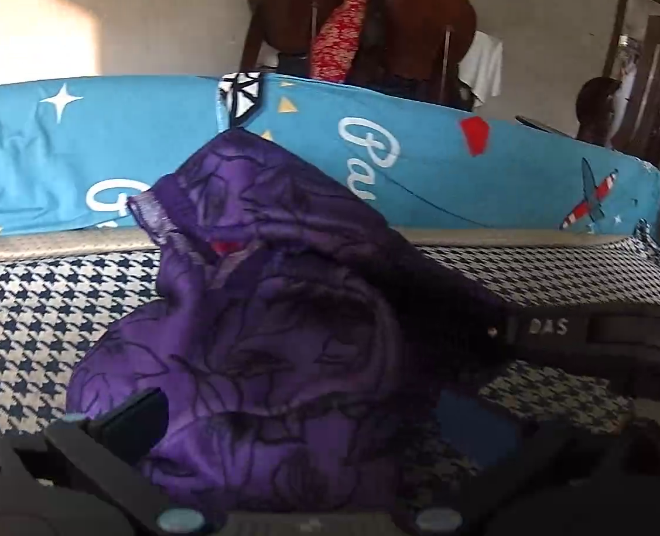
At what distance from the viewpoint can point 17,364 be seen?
0.273 meters

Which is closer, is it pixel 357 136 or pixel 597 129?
pixel 357 136

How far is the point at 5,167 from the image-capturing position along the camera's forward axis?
0.366m

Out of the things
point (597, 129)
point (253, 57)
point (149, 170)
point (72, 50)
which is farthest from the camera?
point (597, 129)

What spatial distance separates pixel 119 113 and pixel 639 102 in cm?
465.1

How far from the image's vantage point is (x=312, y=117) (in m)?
0.488

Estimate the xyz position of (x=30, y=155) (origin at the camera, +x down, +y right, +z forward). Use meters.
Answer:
(-0.126, -0.318, 0.376)

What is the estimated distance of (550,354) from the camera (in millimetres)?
156

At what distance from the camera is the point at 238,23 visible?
144.4cm

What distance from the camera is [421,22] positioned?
1.115 metres

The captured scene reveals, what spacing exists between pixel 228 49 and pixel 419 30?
71.9 centimetres

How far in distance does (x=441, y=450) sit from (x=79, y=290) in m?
0.342

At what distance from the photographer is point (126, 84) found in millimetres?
411

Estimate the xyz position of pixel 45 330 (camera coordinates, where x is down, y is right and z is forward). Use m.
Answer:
(0.050, -0.239, 0.310)

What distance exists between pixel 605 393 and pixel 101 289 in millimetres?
516

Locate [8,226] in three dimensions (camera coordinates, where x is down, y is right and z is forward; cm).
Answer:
(-5.0, -34.5, 37.7)

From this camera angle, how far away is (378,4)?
1.133 meters

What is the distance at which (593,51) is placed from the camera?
3.009 metres

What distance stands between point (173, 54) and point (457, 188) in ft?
3.621

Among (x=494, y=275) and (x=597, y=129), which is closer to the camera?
(x=494, y=275)

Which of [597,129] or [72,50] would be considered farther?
[597,129]

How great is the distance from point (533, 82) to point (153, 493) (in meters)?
4.094

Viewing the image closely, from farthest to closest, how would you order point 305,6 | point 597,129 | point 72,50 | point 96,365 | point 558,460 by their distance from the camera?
1. point 597,129
2. point 305,6
3. point 72,50
4. point 96,365
5. point 558,460
